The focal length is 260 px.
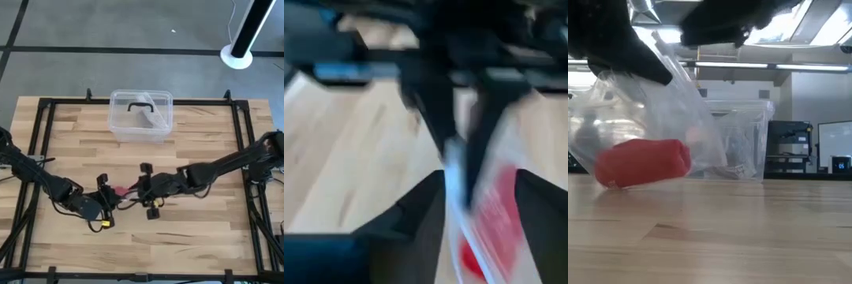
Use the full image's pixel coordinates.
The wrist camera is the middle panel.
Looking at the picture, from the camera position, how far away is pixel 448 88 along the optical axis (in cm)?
13.6

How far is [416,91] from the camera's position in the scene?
0.452 feet

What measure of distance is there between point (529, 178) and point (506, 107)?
5.6 centimetres

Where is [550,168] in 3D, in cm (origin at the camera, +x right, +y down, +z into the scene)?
(15.3, 3.2, 29.7)

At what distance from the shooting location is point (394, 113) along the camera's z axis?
34.3 cm

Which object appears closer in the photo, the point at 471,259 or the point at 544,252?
the point at 544,252

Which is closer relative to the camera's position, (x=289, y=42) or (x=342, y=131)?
(x=289, y=42)

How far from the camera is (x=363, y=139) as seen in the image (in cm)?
31.7

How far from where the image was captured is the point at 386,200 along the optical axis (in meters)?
0.273

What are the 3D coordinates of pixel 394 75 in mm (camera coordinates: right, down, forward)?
(-18, -39, 152)

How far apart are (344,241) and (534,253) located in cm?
7.1

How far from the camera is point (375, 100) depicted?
1.166 ft

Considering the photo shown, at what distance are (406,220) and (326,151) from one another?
0.264m

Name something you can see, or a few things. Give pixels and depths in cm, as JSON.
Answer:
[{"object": "bag", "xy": [457, 177], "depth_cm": 14.3}]

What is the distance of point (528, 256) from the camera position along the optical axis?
9.41 inches

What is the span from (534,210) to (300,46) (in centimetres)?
12.6

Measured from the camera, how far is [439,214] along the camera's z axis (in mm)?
88

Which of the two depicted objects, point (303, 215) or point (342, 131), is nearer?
point (303, 215)
